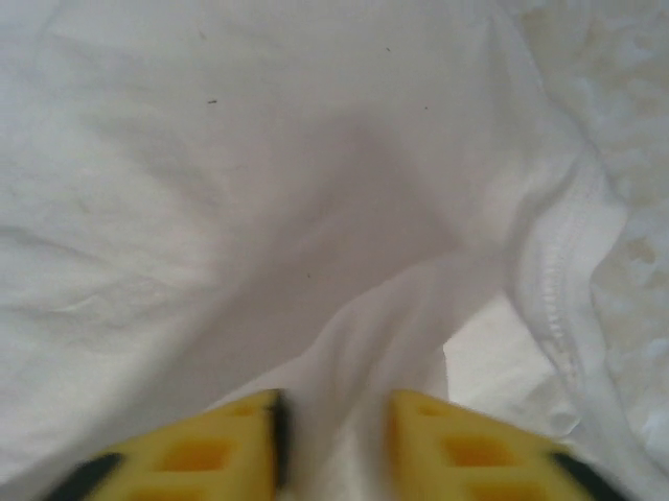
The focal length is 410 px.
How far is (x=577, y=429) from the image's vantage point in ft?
0.60

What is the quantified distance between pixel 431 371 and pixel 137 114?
0.16 m

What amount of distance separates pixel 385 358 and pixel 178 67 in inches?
5.92

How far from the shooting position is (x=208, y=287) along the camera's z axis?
0.18m

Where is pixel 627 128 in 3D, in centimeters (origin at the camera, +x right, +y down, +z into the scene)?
(13.2, -5.7, 18.4)

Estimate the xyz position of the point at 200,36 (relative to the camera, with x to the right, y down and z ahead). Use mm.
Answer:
(-59, -96, 178)

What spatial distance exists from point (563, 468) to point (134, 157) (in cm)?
18.4

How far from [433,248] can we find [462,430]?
0.382 ft

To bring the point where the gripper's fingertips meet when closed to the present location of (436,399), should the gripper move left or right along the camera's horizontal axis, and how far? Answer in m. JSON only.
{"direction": "right", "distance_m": 0.020}

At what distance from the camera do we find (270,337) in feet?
0.58

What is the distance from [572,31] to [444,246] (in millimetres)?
114

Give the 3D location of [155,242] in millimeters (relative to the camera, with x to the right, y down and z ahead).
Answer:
(-77, -5, 177)

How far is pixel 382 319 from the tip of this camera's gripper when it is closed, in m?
0.07

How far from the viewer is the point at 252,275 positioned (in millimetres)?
178

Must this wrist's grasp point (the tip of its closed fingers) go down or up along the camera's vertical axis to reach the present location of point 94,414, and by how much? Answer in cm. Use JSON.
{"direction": "down", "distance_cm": 3.4}

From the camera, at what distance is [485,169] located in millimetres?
182

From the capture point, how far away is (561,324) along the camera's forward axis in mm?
182

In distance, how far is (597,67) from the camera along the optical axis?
0.602 feet

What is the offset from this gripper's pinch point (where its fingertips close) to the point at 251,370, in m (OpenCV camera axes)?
(-0.037, 0.015, 0.084)

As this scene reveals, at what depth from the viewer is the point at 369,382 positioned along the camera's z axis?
142 mm

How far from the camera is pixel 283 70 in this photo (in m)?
0.18

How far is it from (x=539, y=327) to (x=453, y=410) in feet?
0.41
